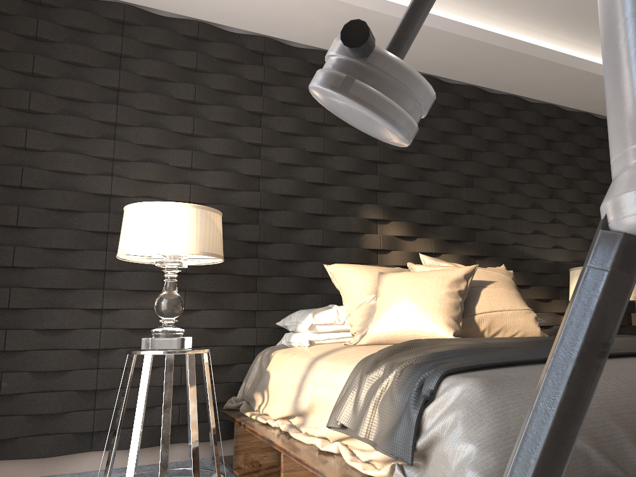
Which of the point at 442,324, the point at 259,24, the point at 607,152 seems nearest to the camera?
the point at 442,324

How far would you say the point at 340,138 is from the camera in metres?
3.62

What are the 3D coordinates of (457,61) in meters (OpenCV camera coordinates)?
(0.96, -1.22, 3.74)

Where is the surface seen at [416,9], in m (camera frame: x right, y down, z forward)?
(0.05, -0.13, 0.31)

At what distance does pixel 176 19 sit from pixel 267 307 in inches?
69.3

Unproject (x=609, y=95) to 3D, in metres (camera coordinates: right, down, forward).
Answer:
(0.15, -0.07, 0.26)

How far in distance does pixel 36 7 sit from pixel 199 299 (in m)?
1.76

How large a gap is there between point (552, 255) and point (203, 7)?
2990 mm

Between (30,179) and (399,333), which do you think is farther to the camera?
(30,179)

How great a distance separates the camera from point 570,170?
4.33 meters

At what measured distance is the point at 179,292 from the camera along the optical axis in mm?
3117

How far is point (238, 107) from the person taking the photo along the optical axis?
342cm

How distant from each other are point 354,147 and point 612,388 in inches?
99.8

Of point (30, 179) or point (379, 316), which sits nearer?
point (379, 316)

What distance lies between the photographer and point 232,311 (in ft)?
10.5

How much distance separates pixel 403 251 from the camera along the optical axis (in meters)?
3.65

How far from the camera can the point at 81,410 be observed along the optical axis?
2.90 meters

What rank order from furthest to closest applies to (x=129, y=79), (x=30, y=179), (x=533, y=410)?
(x=129, y=79) > (x=30, y=179) > (x=533, y=410)

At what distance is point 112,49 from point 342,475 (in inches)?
102

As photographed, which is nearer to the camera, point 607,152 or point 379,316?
point 379,316

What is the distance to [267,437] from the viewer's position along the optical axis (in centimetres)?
228

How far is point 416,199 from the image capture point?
3767mm

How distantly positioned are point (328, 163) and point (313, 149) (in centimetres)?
13
